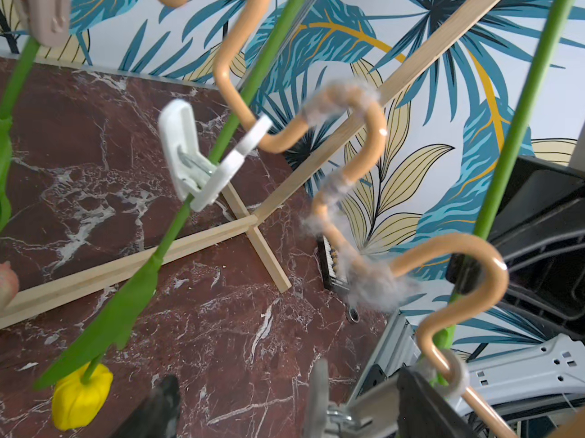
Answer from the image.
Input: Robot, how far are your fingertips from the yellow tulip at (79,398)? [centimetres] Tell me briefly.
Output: Close to 19.0 cm.
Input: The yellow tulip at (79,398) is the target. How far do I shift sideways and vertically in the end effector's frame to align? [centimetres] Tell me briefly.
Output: You'd move 14.2 cm left and 10.7 cm down.
